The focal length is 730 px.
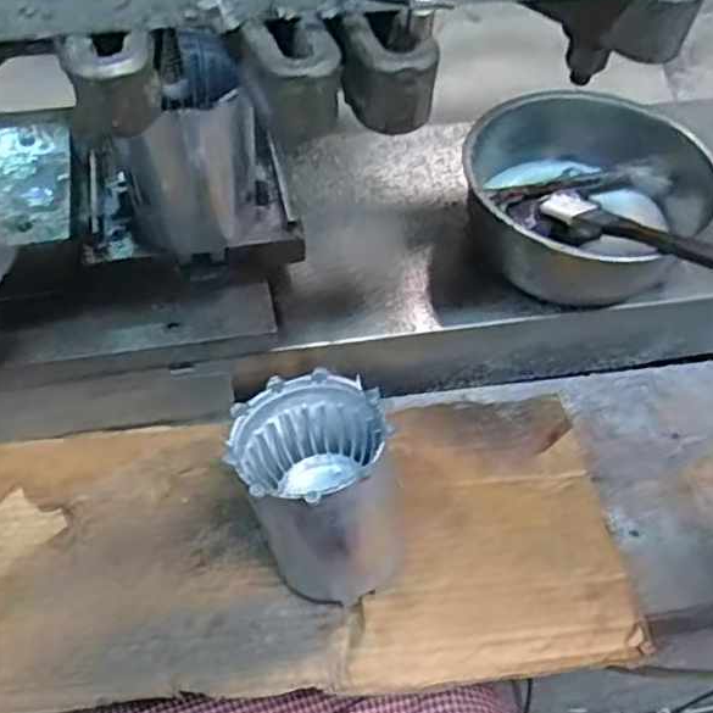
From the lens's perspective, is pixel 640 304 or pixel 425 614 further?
pixel 640 304

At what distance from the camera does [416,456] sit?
21.65 inches

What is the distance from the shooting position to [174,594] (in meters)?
0.47

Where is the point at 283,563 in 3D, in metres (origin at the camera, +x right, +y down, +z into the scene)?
(-0.048, 0.134, 0.458)

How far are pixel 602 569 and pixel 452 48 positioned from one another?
726mm

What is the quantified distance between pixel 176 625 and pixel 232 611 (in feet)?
0.12

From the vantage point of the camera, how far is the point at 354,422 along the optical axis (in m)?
0.46

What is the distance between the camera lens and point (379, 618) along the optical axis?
0.46m

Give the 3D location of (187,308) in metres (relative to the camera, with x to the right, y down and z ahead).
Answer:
(-0.118, -0.032, 0.504)

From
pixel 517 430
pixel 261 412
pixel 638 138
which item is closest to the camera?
pixel 261 412

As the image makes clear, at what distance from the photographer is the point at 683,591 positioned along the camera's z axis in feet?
1.60

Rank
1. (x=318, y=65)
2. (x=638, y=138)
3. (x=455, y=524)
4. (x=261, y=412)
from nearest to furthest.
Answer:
(x=318, y=65), (x=261, y=412), (x=455, y=524), (x=638, y=138)

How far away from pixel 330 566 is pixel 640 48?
319 millimetres

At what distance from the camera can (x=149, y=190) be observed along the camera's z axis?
1.583 ft

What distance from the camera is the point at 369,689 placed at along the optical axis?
1.461ft

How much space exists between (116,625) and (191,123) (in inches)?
12.62

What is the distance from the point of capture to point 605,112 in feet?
2.06

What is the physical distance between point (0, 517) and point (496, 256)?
41.2 cm

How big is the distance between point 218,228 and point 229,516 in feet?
0.67

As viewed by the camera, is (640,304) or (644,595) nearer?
(644,595)

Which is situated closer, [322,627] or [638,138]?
[322,627]

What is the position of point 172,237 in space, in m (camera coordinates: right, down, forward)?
(-0.127, -0.081, 0.503)

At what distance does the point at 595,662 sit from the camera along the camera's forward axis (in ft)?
1.48
